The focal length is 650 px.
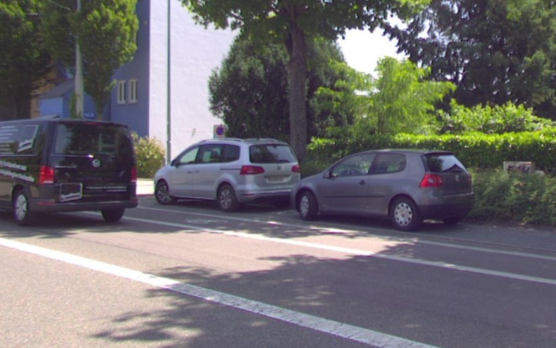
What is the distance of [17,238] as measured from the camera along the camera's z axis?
1066 centimetres

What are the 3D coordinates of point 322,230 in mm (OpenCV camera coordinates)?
(841, 997, 12018)

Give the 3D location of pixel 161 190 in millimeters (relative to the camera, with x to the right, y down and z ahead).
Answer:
(-1996, 262, 12026)

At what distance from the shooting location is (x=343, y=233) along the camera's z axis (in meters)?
11.5

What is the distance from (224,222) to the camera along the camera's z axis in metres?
13.6

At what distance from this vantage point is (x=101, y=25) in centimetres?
3098

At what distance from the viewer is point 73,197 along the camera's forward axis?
11075 millimetres

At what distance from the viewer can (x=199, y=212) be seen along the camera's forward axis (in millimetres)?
16191

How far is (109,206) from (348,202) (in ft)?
14.2

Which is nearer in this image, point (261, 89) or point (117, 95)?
point (261, 89)

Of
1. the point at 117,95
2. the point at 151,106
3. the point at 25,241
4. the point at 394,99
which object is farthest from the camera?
the point at 117,95

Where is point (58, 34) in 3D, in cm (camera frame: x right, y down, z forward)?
(-1017, -644, 3231)

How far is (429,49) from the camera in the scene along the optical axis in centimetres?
3375

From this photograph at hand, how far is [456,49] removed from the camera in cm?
3229

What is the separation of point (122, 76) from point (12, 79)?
6.97 meters

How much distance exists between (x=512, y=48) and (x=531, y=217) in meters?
25.2

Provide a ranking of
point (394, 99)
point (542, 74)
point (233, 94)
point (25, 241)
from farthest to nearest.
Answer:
point (542, 74), point (233, 94), point (394, 99), point (25, 241)

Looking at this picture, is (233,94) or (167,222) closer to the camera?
(167,222)

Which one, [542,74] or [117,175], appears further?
[542,74]

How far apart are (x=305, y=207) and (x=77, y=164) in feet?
15.1

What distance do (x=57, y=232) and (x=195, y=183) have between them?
540 centimetres

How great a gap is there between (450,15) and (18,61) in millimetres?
25404

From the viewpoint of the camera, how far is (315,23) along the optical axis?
17.4m
